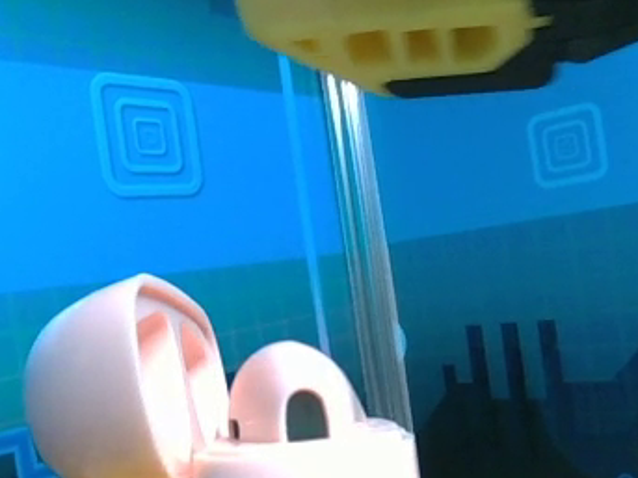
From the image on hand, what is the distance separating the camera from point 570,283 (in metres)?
0.74

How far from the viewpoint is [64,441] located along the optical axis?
7.9 centimetres

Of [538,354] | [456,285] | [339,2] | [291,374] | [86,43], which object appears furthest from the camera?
[456,285]

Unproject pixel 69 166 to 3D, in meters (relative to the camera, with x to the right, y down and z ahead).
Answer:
(-0.215, -0.062, 0.631)

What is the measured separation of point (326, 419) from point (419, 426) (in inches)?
32.73

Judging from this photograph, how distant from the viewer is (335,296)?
861mm

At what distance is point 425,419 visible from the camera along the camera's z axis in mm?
862

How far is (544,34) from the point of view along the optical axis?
154 mm

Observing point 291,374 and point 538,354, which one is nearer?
point 291,374

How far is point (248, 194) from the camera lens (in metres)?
0.78

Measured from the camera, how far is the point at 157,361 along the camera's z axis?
0.281ft

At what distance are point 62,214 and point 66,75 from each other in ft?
0.41

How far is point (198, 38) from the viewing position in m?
0.76

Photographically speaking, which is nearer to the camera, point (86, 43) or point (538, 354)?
point (86, 43)

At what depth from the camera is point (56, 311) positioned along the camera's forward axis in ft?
1.97

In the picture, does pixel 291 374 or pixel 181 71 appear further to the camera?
pixel 181 71

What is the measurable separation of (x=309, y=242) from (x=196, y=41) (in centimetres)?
25.1

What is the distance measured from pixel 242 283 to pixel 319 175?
7.21 inches

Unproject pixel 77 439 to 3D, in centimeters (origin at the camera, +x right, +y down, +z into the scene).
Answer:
(-2.7, 2.2, 7.8)

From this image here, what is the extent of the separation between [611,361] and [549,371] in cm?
6.6

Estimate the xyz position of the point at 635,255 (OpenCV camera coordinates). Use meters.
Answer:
(0.304, 0.017, 0.695)

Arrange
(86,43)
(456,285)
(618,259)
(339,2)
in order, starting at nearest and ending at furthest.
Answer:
(339,2) < (86,43) < (618,259) < (456,285)

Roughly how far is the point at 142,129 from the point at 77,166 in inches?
3.28
